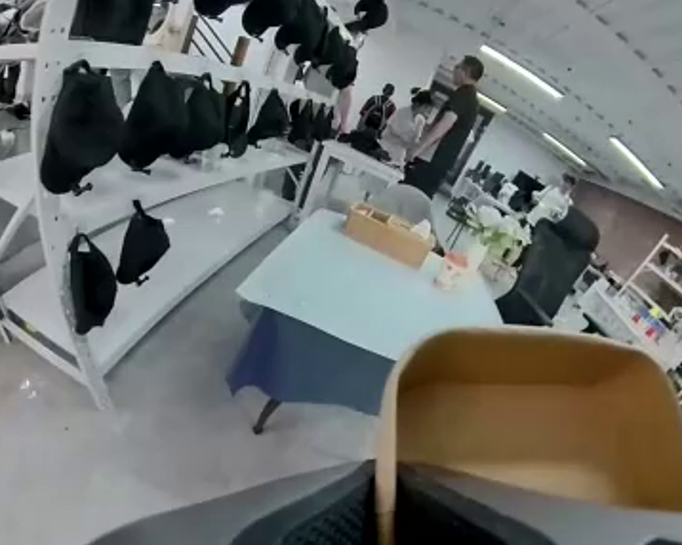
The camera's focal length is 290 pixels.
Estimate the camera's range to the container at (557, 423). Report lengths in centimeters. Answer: 12.9 centimetres
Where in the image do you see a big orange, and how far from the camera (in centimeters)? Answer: I can't tell, because I don't see any big orange.
